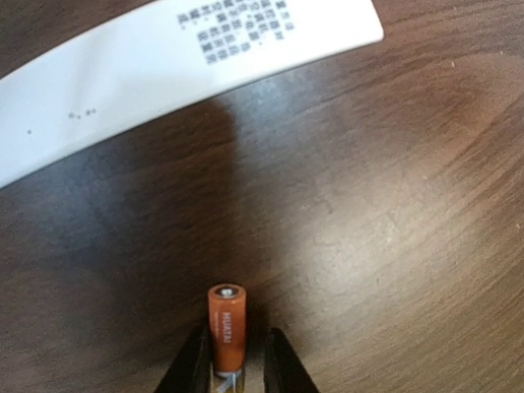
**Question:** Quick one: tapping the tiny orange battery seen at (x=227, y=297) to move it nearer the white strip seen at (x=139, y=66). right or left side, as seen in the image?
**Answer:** right

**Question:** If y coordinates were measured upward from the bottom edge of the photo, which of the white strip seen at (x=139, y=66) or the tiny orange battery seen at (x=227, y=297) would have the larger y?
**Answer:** the white strip

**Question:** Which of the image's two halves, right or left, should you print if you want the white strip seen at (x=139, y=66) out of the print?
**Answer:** right

